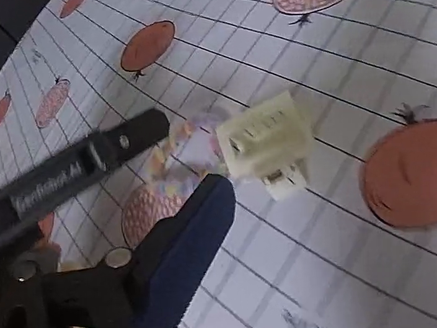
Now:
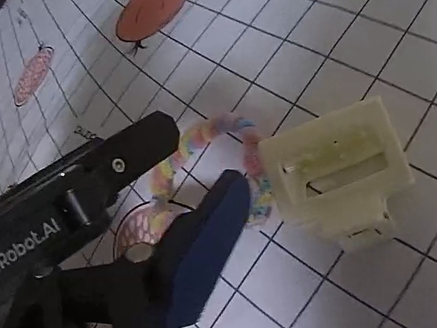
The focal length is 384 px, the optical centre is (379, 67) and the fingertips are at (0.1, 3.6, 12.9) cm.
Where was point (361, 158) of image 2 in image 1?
[279, 135]
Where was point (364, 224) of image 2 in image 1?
[284, 179]
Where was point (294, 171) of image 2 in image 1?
[236, 141]
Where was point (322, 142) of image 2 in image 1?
[255, 125]
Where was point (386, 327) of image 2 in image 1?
[301, 252]
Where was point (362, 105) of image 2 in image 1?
[277, 98]
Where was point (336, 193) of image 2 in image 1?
[264, 159]
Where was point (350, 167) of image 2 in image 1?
[273, 142]
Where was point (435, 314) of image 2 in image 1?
[334, 242]
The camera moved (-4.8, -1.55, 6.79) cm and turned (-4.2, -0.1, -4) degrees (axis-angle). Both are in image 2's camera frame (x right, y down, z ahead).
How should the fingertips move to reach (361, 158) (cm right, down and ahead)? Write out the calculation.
Match in image 1: (279, 135)
Lens distortion: small
Corrected for the turn = (279, 135) rotated by (4.2, 0.1, 4) degrees = (277, 99)
Shift in x = 277 - 361 = -84 px
Pixels from centre = 277 - 379 = -102 px
Depth = (focal length * move right - pixels from centre * move ahead) / shift = (384 * (-4.8) - (-102) * 6.79) / (-84) = (-1843.2 - (-692.58)) / (-84) = -1150.62 / (-84) = 13.7 cm
Right of the camera = (x - centre x) * depth / focal length = (361 - 379) * 13.7 / 384 = -0.6 cm
Down from the camera = (y - centre y) * depth / focal length = (158 - 67) * 13.7 / 384 = 3.2 cm
Offset = (right, down, depth) - fingertips = (-0.6, 3.2, 13.7) - (0.1, 3.6, 12.9) = (-0.7, -0.4, 0.8) cm
Between the fingers? maybe
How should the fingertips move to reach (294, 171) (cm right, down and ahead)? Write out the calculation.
Match in image 1: (236, 141)
Lens distortion: large, but it has little effect on this depth
Corrected for the turn = (236, 141) rotated by (4.2, 0.1, 4) degrees = (234, 102)
Shift in y = 102 - 171 = -69 px
Pixels from centre = 102 - 67 = 35 px
Depth = (focal length * move down - pixels from centre * move ahead) / shift = (384 * (-1.55) - 35 * 6.79) / (-69) = (-595.2 - 237.65) / (-69) = -832.85 / (-69) = 12.1 cm
Right of the camera: about -2.8 cm
Down from the camera: about 3.4 cm
Offset = (right, down, depth) - fingertips = (-2.8, 3.4, 12.1) - (0.1, 3.6, 12.9) = (-2.9, -0.2, -0.8) cm
Between the fingers? maybe
